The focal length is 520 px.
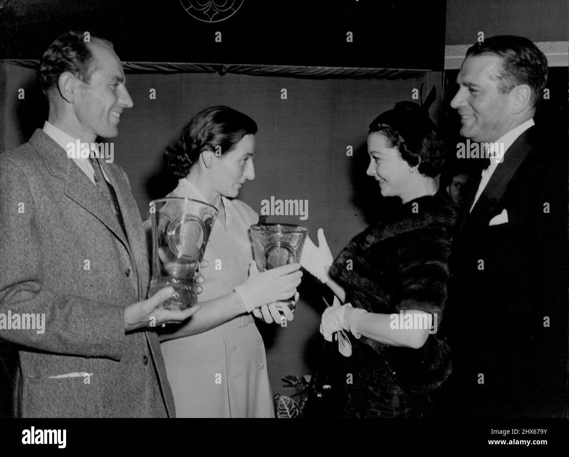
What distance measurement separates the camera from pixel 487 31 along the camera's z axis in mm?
1772

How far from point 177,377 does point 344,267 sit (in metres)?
0.62

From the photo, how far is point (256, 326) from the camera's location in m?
1.70

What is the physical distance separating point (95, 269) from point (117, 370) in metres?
0.28

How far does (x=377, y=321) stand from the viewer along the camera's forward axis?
1.57 m

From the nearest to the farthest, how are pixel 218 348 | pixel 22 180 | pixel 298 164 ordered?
pixel 22 180, pixel 218 348, pixel 298 164

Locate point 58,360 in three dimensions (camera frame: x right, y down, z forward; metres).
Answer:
(-0.59, 0.34, 1.36)

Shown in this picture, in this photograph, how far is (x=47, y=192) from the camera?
4.36ft

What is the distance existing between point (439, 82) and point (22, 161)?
1.34 meters

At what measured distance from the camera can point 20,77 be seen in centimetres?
177

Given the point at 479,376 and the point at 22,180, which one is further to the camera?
the point at 479,376

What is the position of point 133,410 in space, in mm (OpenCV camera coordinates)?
(-417, 502, 1438)

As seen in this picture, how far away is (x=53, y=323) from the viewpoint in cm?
130

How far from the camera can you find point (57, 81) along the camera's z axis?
147 cm

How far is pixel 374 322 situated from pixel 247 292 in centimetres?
39

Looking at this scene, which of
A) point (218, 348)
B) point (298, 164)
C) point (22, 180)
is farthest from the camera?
point (298, 164)

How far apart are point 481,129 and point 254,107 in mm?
766

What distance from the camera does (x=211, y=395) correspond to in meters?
1.61

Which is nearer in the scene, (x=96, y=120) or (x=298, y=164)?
(x=96, y=120)

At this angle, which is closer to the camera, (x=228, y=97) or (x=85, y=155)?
(x=85, y=155)

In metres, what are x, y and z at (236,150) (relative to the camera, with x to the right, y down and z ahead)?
(-0.15, -0.25, 1.66)

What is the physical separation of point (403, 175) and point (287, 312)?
1.83 ft

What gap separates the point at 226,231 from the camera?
165 centimetres
